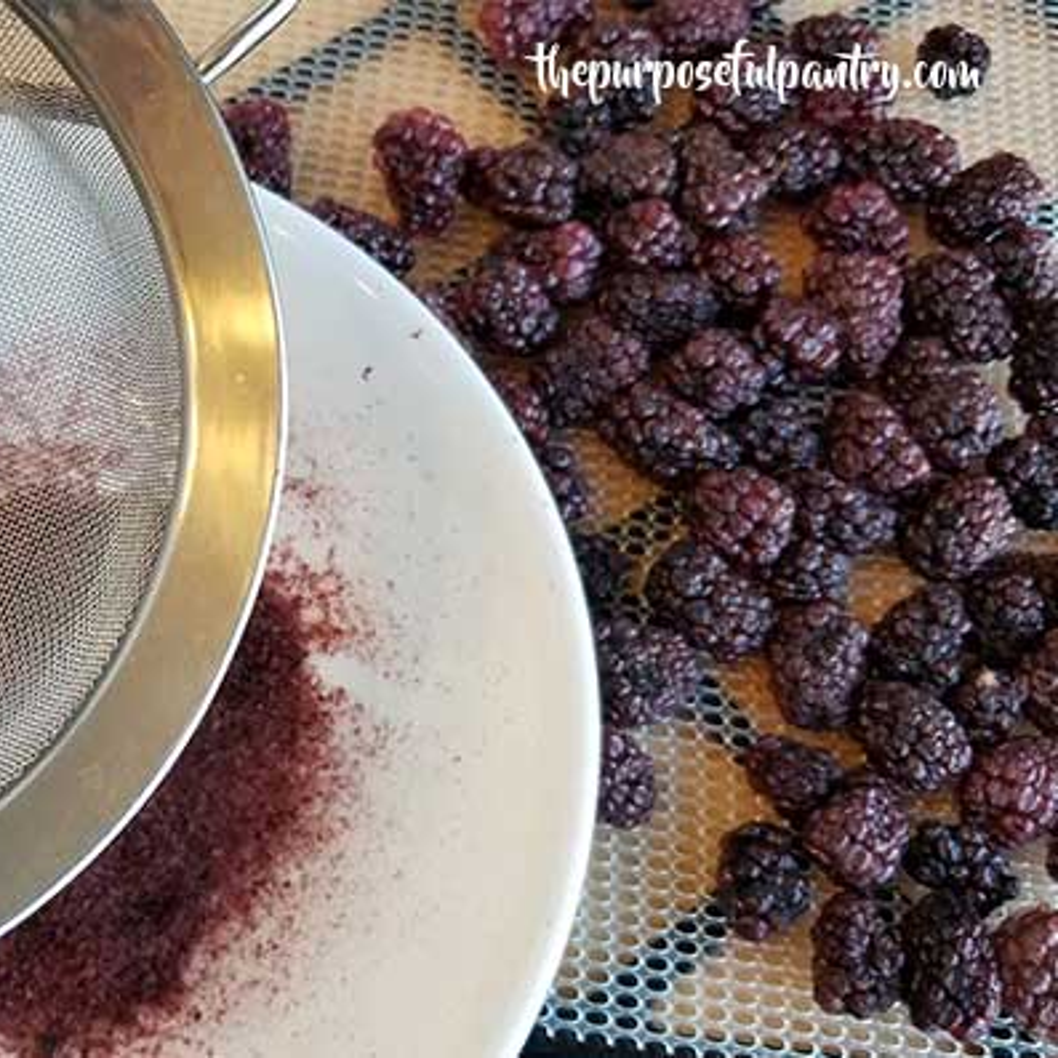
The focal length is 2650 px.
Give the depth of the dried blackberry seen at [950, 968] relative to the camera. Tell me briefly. Looks like 378mm.
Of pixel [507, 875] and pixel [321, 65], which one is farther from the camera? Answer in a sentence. That's pixel [321, 65].
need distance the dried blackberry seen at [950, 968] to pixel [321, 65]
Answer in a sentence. It's about 183mm.
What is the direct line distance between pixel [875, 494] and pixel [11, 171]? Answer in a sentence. The distance is about 141mm.
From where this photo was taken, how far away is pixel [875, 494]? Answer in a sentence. The camera is 408mm from pixel [875, 494].
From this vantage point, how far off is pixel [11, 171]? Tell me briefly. About 389mm from the camera.
